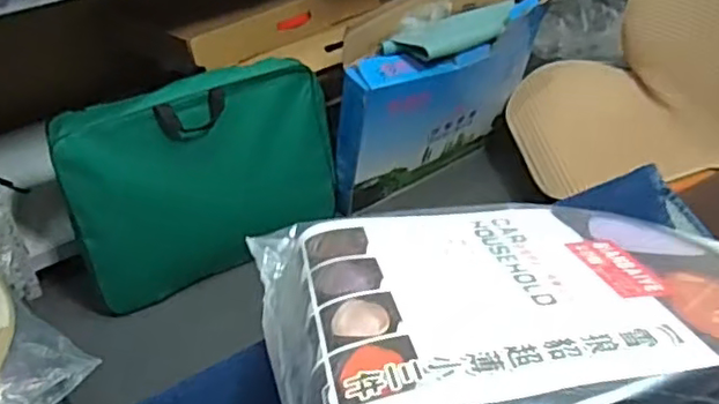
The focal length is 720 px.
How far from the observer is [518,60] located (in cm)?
194.4

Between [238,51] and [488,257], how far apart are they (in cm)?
132.9

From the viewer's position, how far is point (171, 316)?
5.425ft

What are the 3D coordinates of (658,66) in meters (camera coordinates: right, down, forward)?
(0.809, -0.368, 1.955)

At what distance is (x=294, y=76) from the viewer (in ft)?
5.51

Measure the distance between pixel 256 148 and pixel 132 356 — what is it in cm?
54.8

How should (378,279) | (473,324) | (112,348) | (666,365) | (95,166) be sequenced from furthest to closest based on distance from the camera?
(112,348) → (95,166) → (378,279) → (473,324) → (666,365)

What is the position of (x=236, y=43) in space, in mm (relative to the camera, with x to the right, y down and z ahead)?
(-290, -375, 1702)

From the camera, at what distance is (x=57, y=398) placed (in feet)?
4.01

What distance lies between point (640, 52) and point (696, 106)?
8.46 inches

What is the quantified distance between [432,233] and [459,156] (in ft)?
5.32

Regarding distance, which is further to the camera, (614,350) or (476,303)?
(476,303)

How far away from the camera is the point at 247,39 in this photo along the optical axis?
1722 millimetres

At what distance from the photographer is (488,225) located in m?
0.55

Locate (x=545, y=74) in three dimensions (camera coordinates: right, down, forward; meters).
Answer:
(0.520, -0.358, 2.022)

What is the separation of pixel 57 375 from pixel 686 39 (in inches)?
65.81

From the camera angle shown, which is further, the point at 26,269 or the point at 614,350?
the point at 26,269

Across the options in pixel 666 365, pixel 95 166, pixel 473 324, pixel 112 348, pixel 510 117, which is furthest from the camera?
pixel 510 117

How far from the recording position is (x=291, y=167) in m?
1.74

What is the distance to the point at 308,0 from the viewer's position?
184.7 centimetres

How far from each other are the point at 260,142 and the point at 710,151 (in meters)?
1.16

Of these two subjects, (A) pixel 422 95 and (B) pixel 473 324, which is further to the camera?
(A) pixel 422 95

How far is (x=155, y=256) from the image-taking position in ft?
5.29
